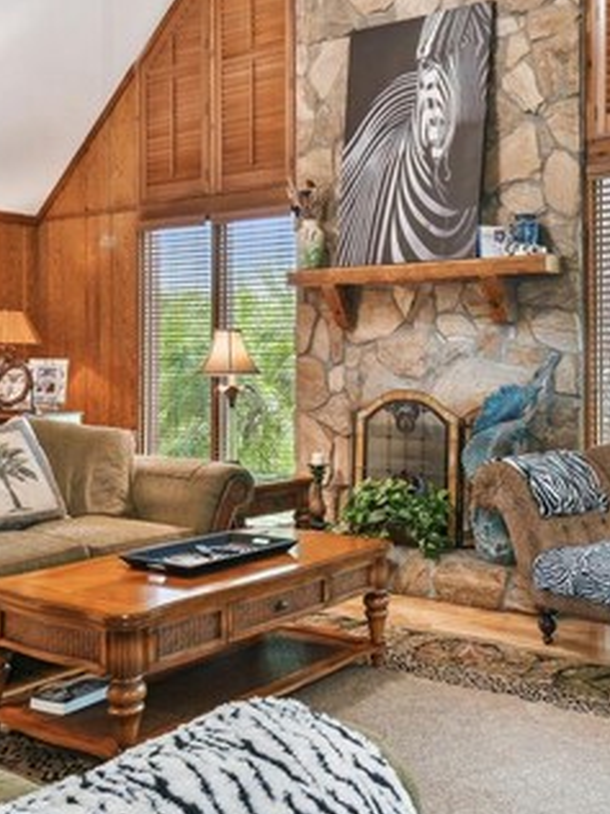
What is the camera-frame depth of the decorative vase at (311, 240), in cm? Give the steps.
Edges: (310, 217), (310, 269)
True size across the line of sight ≈ 31.2 cm
Apparent size = 269 − 217 = 52 px
Focal length ≈ 920 px
Depth = focal length × true size ÷ apparent size = 920 × 31.2 ÷ 52 = 552.0 cm
